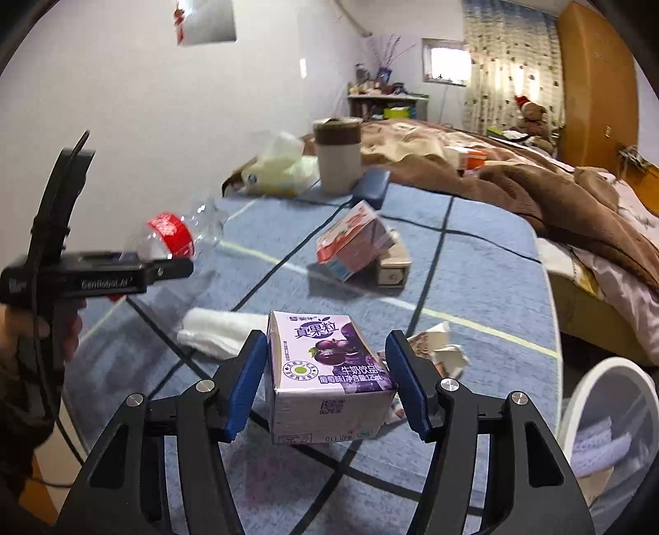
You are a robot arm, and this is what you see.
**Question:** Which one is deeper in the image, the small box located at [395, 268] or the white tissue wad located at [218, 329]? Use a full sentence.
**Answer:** Looking at the white tissue wad located at [218, 329] and the small box located at [395, 268], the one further back is the small box.

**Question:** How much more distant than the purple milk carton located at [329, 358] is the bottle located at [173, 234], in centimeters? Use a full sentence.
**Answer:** Along the optical axis, the bottle located at [173, 234] is offset behind the purple milk carton located at [329, 358] by 9.4 cm.

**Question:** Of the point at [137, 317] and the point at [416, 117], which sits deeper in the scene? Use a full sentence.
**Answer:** Seen from the camera, of the point at [137, 317] and the point at [416, 117] the further one is the point at [416, 117].

